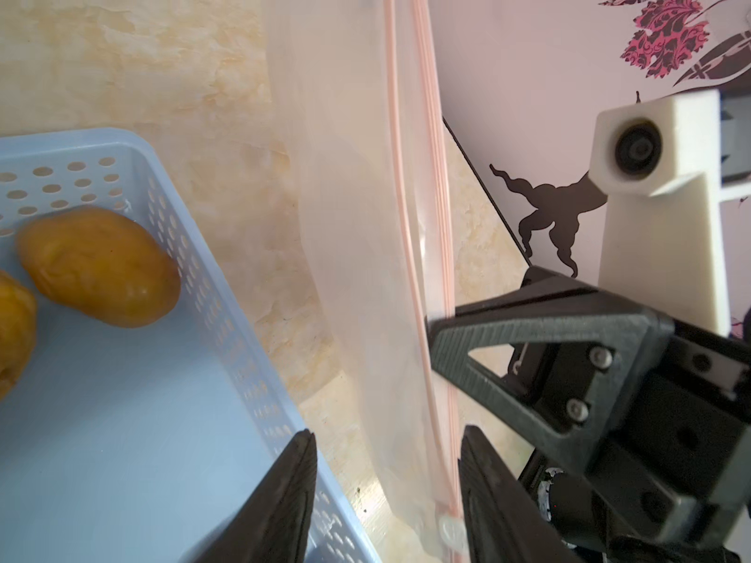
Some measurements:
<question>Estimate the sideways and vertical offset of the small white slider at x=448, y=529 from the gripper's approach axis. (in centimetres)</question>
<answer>2.6 to the right, then 6.0 down</answer>
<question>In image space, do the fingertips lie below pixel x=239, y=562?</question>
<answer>no</answer>
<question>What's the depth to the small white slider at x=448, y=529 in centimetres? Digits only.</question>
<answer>13.0</answer>
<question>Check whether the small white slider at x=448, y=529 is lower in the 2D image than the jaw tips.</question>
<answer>yes</answer>
